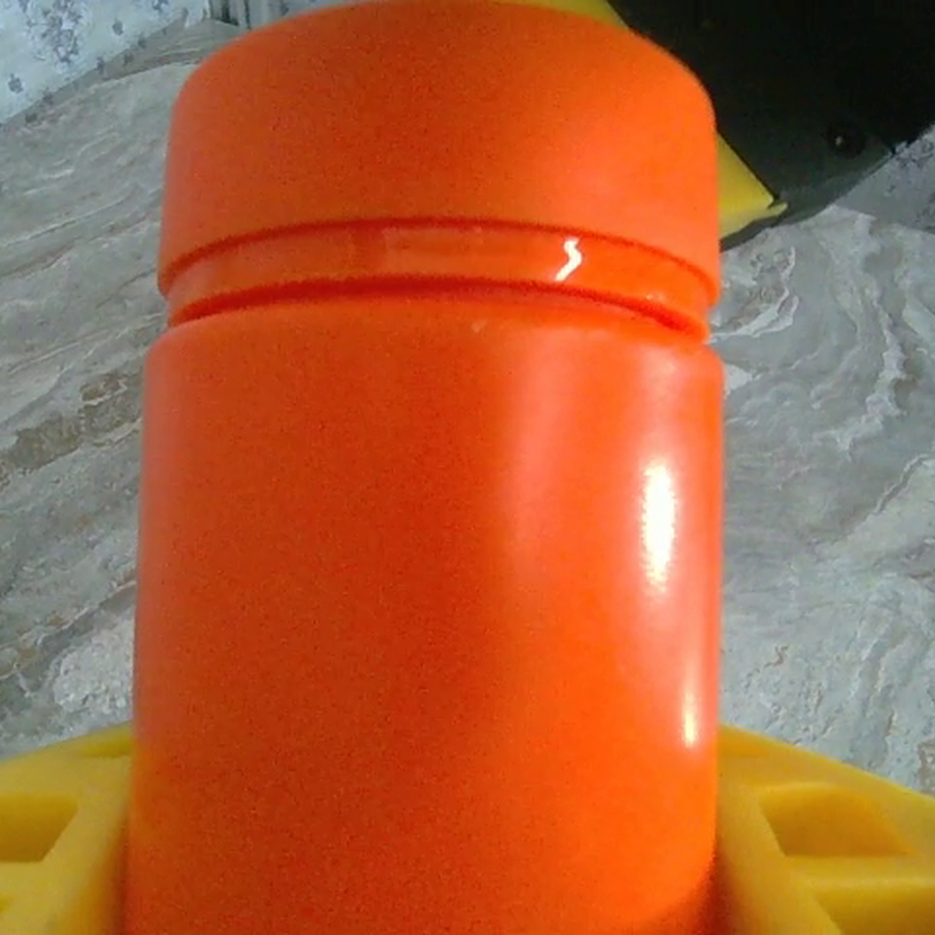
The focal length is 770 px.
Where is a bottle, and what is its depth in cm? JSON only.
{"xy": [425, 653], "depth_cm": 5.2}
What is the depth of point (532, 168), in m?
0.053
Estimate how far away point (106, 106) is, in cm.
56.3
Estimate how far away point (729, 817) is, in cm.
6.4
